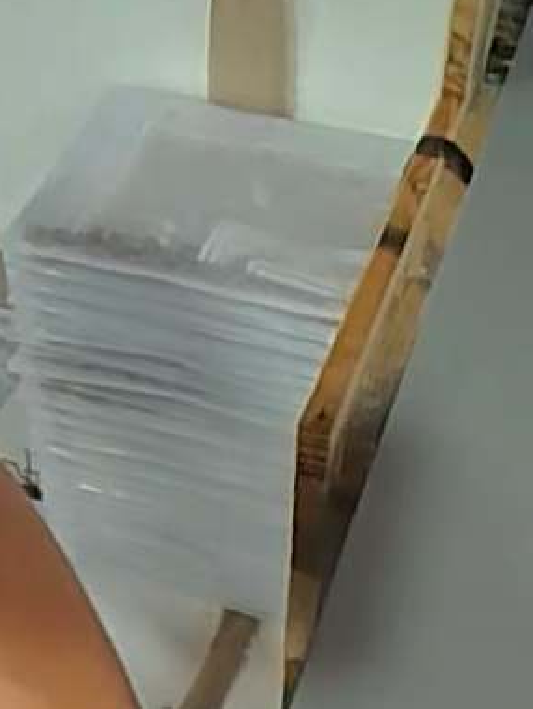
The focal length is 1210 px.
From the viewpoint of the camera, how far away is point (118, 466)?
2.683 ft

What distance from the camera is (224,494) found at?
0.799 metres

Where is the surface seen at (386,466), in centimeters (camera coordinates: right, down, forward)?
(4.8, 4.5, 48.2)

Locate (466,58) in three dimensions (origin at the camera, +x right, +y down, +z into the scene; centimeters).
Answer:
(10.8, -15.9, 67.4)

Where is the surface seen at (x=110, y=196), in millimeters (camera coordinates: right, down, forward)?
(-94, -94, 736)

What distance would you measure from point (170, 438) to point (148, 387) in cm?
4.5

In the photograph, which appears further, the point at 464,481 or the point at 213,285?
the point at 213,285

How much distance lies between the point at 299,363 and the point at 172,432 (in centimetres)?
11.2

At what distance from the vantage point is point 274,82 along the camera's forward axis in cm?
82.9

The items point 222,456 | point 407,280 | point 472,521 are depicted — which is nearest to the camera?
point 472,521

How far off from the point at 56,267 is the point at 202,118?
0.146m

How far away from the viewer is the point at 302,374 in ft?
2.317

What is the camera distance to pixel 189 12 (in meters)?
0.799

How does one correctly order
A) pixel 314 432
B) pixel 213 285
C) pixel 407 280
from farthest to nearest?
pixel 213 285 > pixel 407 280 > pixel 314 432

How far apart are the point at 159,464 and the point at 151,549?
0.336 ft

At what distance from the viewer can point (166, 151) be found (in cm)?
75.4

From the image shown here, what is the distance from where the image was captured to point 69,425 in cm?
80.3

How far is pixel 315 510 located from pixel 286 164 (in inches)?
10.60

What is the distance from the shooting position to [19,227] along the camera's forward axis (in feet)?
2.352

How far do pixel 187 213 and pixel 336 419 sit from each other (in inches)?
8.69

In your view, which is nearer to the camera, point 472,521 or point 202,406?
point 472,521

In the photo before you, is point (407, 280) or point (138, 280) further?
point (138, 280)

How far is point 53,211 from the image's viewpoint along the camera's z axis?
0.739 meters
